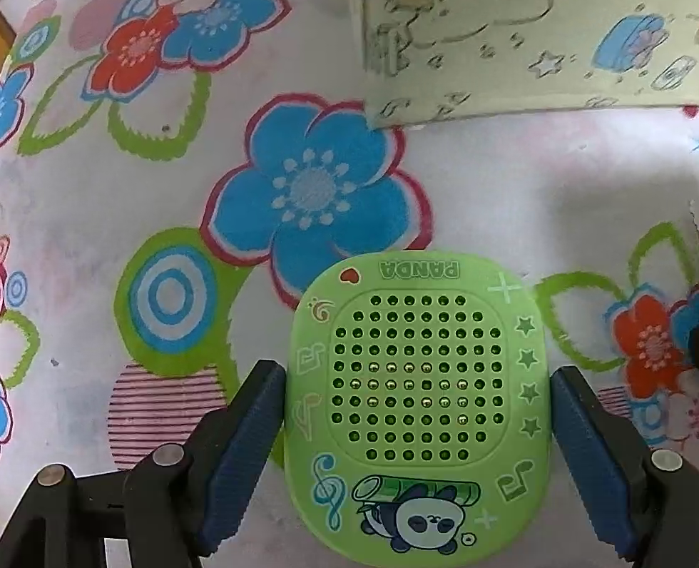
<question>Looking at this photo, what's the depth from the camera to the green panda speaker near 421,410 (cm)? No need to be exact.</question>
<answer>roughly 11 cm</answer>
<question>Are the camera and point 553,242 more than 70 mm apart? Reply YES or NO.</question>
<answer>YES</answer>
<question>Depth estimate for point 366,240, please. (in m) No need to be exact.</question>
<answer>roughly 0.15 m</answer>
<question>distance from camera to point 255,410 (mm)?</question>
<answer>roughly 100 mm</answer>
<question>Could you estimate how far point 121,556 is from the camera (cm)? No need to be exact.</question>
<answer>roughly 13 cm</answer>
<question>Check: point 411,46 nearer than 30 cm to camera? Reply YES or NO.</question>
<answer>YES</answer>
